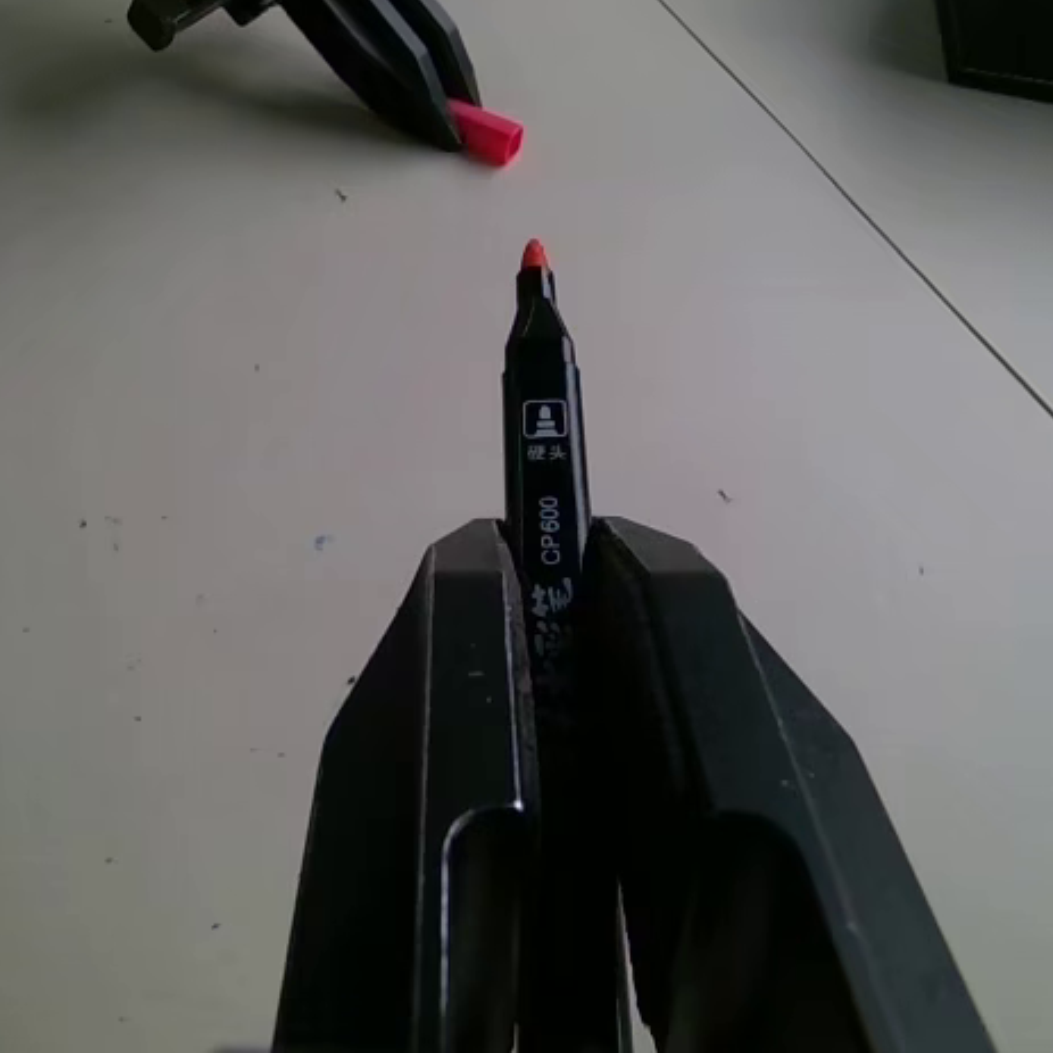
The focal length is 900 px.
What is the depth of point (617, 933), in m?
0.070
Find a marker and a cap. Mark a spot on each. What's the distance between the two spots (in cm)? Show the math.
Marker: at (540, 451), depth ≈ 9.8 cm
Cap: at (483, 130), depth ≈ 28.7 cm
Gap across the image ≈ 11.5 cm
Depth gap = 28.7 - 9.8 = 18.9 cm
Distance = √(gap across the image² + depth gap²) = √(11.5² + 18.9²) = 22.1 cm
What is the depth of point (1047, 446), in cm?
23.7
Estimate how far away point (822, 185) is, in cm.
29.6
